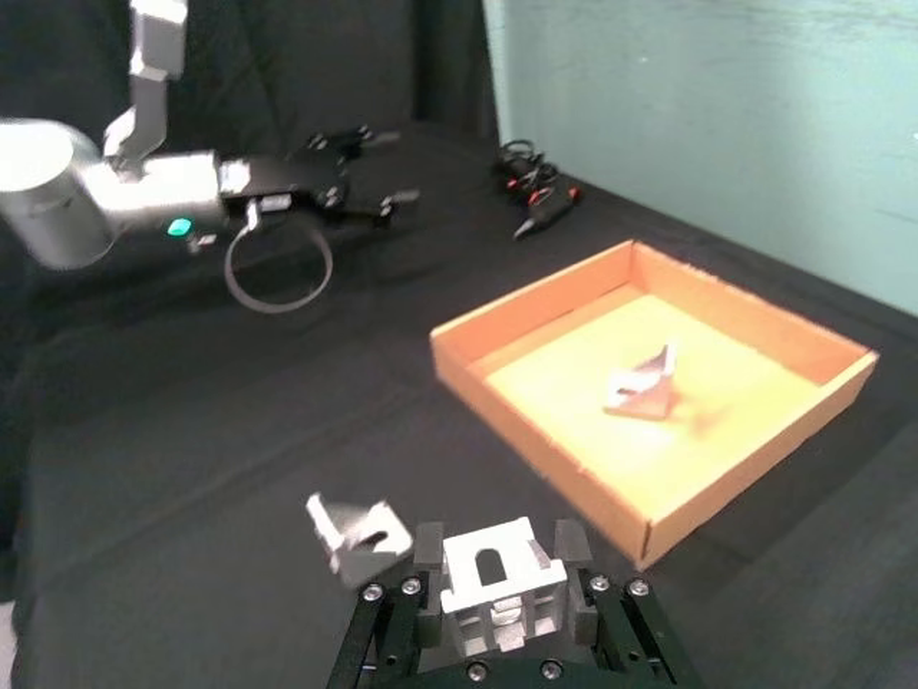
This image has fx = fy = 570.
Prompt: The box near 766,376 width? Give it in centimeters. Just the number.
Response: 20.4

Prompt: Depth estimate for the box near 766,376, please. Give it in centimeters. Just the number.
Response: 38.8

